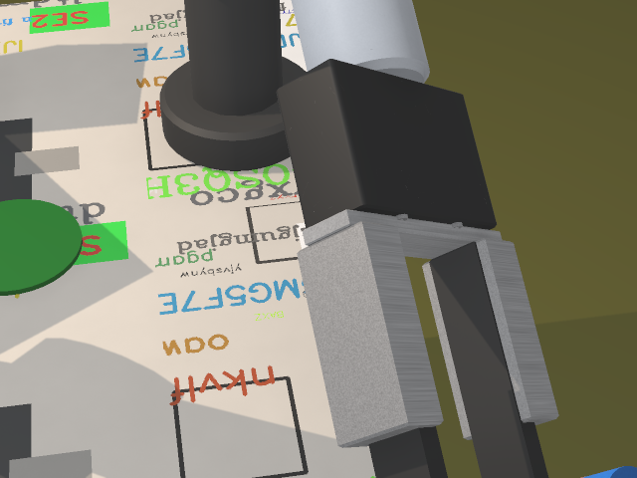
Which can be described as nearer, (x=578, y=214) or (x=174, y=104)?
(x=174, y=104)

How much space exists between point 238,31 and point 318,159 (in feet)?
1.475

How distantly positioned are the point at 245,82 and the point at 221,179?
7.3 centimetres

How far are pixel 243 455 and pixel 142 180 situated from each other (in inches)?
10.51

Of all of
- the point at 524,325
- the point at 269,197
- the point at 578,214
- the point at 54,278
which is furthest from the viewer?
the point at 578,214

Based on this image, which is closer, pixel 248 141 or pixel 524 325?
pixel 524 325

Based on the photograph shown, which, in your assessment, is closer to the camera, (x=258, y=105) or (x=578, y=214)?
(x=258, y=105)

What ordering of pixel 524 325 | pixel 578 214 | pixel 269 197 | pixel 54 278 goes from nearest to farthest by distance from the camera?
pixel 524 325 → pixel 54 278 → pixel 269 197 → pixel 578 214

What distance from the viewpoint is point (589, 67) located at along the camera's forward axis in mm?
2156

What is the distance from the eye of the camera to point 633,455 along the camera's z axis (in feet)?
5.104

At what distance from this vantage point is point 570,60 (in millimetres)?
2172

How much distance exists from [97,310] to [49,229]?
0.086 metres

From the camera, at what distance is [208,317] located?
2.794 ft

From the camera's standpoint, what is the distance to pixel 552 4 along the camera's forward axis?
90.59 inches

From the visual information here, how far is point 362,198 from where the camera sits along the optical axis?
46.2cm

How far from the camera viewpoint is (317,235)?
18.37 inches

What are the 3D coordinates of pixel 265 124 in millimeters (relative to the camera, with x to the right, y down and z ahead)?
(-38, -82, 947)

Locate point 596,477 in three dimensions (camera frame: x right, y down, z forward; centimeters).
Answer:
(9.0, 7.7, 42.8)

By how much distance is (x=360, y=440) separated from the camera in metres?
0.448

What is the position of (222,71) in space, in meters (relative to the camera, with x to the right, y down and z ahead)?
(-0.068, -0.118, 0.931)

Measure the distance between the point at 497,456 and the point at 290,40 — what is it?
651 mm

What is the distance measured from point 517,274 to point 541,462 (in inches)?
2.91

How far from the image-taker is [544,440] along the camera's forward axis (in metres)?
1.574
